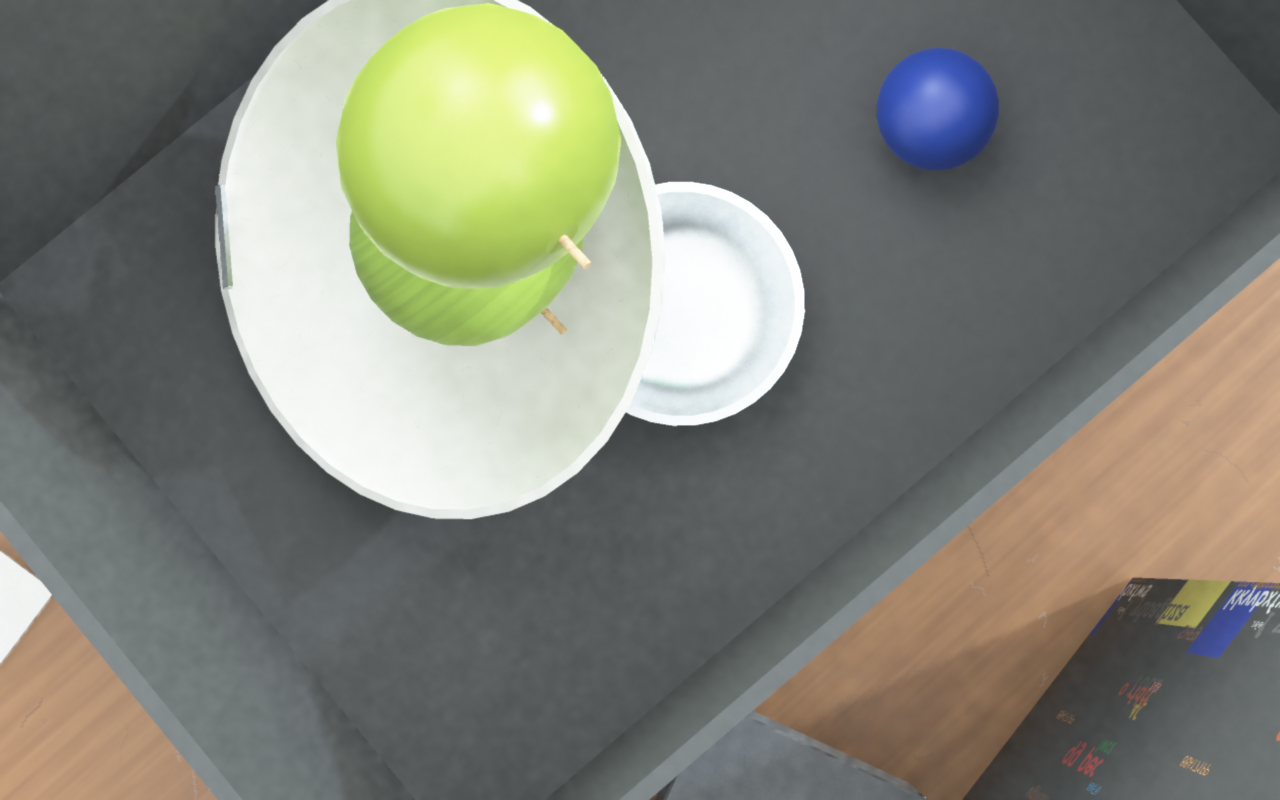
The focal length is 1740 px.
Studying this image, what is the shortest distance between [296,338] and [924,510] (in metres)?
0.22

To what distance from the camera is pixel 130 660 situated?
16.24 inches

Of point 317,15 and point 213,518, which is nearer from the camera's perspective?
point 317,15

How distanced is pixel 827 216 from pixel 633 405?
0.314 feet

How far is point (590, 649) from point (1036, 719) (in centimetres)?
14.7

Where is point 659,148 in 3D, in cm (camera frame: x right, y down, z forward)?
(0.7, -8.6, 59.3)

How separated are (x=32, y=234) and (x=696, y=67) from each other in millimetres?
229

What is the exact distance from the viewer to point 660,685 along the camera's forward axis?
576 mm

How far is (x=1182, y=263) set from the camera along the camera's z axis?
1.826ft

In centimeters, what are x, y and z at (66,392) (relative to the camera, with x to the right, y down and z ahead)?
(-18.6, -0.2, 56.5)

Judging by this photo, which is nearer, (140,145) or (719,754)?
(719,754)

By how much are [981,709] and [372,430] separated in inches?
8.73

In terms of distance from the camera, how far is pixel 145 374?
586 millimetres

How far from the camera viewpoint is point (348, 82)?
0.56 meters

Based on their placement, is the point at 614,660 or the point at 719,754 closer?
the point at 719,754

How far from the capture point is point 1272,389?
0.59m

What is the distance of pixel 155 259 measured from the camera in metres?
0.59

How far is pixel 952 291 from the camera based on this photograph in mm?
588

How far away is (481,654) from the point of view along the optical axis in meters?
0.58

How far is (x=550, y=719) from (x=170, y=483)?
5.89 inches

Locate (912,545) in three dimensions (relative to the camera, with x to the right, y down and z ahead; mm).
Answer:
(66, 35, 419)
